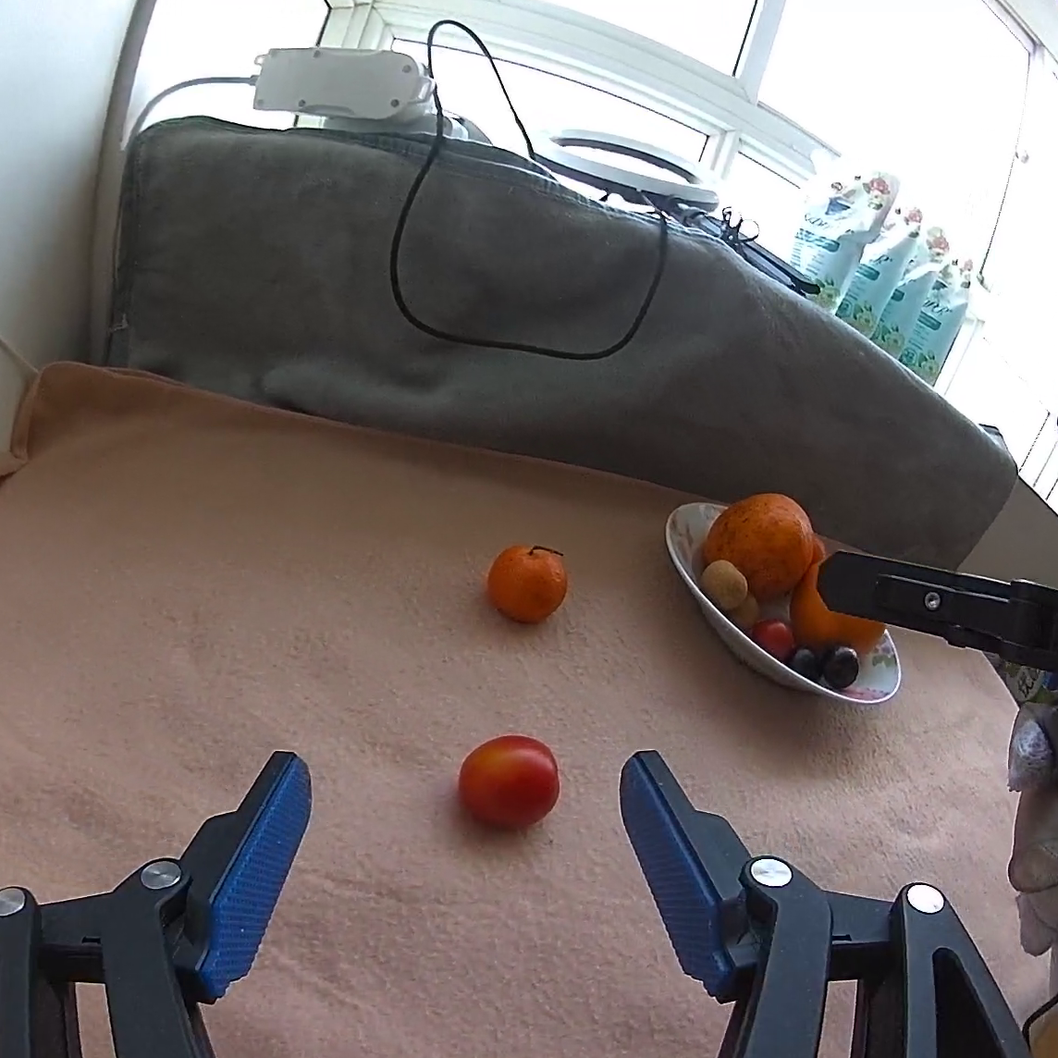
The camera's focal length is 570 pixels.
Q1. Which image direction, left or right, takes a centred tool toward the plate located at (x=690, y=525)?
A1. right

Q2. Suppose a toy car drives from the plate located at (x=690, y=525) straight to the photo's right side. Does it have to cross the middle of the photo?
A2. no

